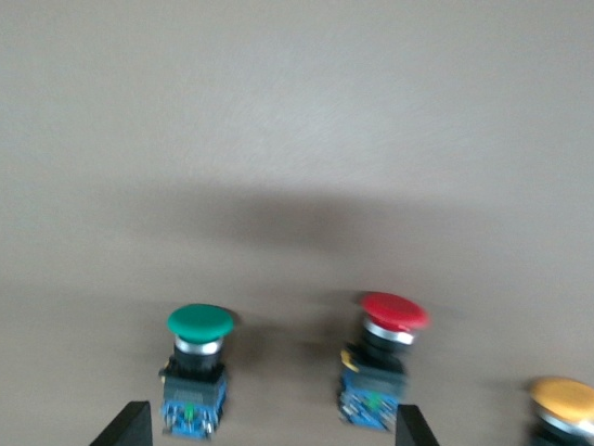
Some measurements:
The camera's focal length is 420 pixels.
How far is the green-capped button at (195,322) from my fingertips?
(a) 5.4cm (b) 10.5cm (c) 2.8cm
b
